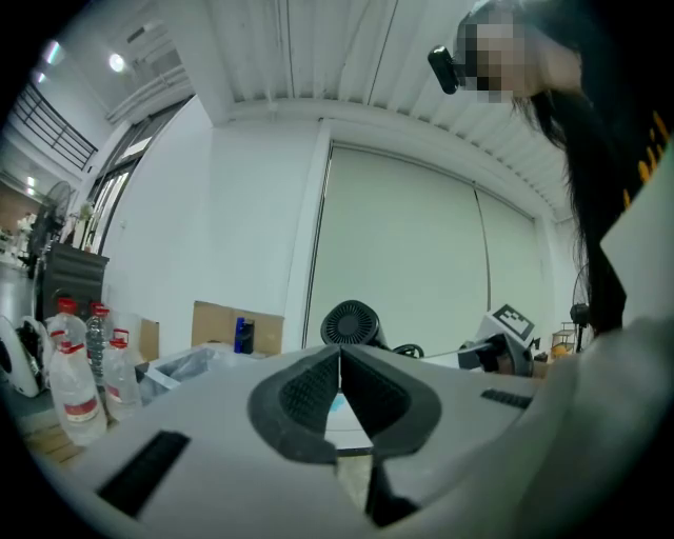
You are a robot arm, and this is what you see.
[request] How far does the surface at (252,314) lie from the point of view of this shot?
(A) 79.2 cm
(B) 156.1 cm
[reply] A
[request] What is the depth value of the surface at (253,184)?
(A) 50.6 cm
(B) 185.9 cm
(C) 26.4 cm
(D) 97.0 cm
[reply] D
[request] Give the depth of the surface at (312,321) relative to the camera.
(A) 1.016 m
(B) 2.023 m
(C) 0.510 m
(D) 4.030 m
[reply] A
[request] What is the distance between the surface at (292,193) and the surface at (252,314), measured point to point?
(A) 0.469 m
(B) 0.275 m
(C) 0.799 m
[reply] C
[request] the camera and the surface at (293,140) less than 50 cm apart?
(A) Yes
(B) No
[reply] B
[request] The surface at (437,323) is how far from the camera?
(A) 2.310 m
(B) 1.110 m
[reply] B
